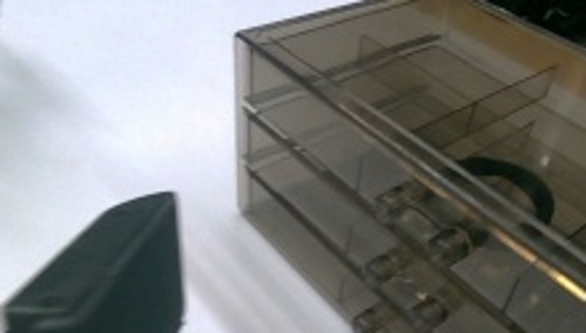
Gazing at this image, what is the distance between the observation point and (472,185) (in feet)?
0.588

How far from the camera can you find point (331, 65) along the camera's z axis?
0.281 m

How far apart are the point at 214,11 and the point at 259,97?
0.279 metres

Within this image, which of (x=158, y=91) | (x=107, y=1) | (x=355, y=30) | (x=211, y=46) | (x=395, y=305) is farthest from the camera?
(x=107, y=1)

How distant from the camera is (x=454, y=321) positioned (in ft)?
0.653

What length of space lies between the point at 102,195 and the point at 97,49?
16.9 cm

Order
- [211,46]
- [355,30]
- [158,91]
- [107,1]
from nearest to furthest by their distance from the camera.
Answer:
1. [355,30]
2. [158,91]
3. [211,46]
4. [107,1]

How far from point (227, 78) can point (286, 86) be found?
19.4cm

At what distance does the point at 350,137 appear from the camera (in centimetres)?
21.5

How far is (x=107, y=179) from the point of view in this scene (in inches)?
13.07

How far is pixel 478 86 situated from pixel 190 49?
235mm

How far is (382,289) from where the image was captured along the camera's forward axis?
225 mm

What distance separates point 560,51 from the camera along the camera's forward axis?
0.264 meters

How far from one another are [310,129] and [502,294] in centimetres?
9.9

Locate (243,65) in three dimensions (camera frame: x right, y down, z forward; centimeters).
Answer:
(-2.1, -4.4, 25.6)

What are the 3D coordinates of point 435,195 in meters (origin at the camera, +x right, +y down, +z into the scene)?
(0.047, 0.010, 0.187)

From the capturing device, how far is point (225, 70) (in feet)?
1.420

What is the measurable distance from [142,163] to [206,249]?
0.079 m

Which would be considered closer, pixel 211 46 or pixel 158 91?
pixel 158 91

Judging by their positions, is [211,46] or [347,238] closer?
[347,238]

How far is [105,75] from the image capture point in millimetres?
418

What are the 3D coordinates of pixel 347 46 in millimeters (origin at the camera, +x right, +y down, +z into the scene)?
(27, -58, 281)

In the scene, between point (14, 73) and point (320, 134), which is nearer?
point (320, 134)
